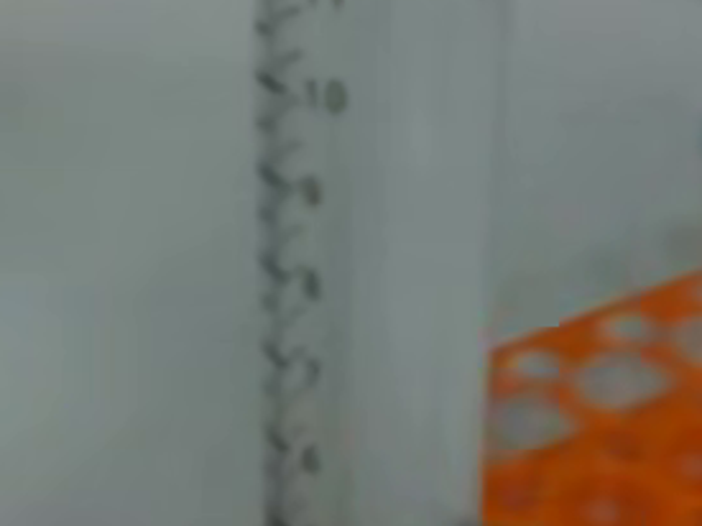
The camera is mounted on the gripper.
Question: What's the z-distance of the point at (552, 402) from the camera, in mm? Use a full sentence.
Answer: The point at (552, 402) has a depth from the camera of 433 millimeters.

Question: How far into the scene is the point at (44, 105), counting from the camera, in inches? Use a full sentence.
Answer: From where the picture was taken, the point at (44, 105) is about 26.1 inches away.

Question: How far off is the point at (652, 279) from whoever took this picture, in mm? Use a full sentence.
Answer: The point at (652, 279) has a depth from the camera of 581 millimeters.

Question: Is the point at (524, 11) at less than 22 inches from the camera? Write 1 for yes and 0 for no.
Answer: 0

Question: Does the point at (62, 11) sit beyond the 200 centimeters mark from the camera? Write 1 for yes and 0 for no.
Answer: 0

